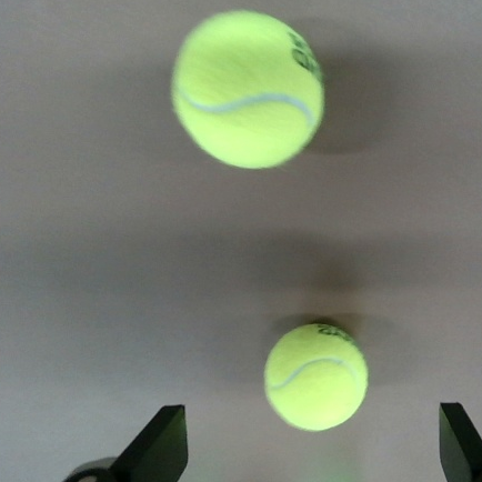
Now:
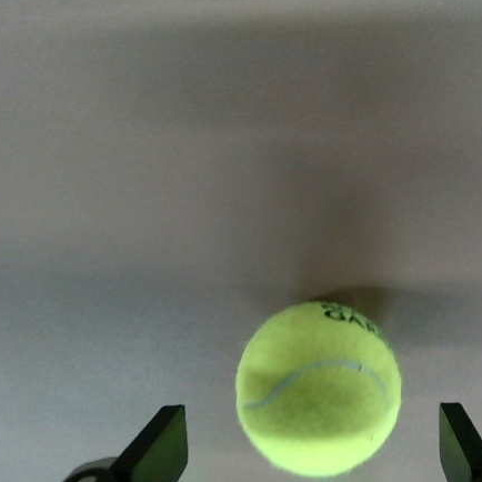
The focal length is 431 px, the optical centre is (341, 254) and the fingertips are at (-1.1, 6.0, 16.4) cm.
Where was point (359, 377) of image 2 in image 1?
[338, 368]
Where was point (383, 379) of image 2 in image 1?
[354, 369]
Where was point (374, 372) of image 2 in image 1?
[348, 365]
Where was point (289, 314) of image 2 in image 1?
[297, 332]
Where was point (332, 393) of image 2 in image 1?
[323, 378]
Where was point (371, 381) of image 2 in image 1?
[346, 371]
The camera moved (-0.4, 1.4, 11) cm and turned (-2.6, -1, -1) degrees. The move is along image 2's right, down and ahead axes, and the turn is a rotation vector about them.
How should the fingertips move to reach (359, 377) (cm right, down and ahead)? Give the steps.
Match in image 1: (338, 368)
Lens distortion: small
With the camera's turn undone = (338, 368) rotated by (2.6, 1, 1) degrees = (344, 347)
Parallax in y = 347 - 377 = -30 px
Pixels from centre = 347 - 254 = 93 px
Depth = (focal length · move down - pixels from centre · move ahead) / parallax = (431 · 1.4 - 93 · 11) / (-30) = (603.4 - 1023) / (-30) = -419.6 / (-30) = 14.0 cm
Right of the camera = (x - centre x) · depth / focal length = (359 - 341) · 14.0 / 431 = 0.6 cm
Down from the camera = (y - centre y) · depth / focal length = (377 - 254) · 14.0 / 431 = 4.0 cm
Offset = (right, down, depth) - fingertips = (0.6, 4.0, 14.0) - (-1.1, 6.0, 16.4) = (1.7, -2.0, -2.4) cm
Between the fingers? no
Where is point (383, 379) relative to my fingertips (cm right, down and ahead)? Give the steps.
Match in image 1: (354, 369)
Lens distortion: small
With the camera's turn undone = (354, 369) rotated by (2.6, 1, 1) degrees = (360, 349)
Parallax in y = 349 - 379 = -30 px
Pixels from centre = 349 - 254 = 95 px
Depth = (focal length · move down - pixels from centre · move ahead) / parallax = (431 · 1.4 - 95 · 11) / (-30) = (603.4 - 1045) / (-30) = -441.6 / (-30) = 14.7 cm
Right of the camera = (x - centre x) · depth / focal length = (383 - 341) · 14.7 / 431 = 1.4 cm
Down from the camera = (y - centre y) · depth / focal length = (379 - 254) · 14.7 / 431 = 4.3 cm
Offset = (right, down, depth) - fingertips = (1.4, 4.3, 14.7) - (-1.1, 6.0, 16.4) = (2.5, -1.7, -1.7) cm
Between the fingers? no
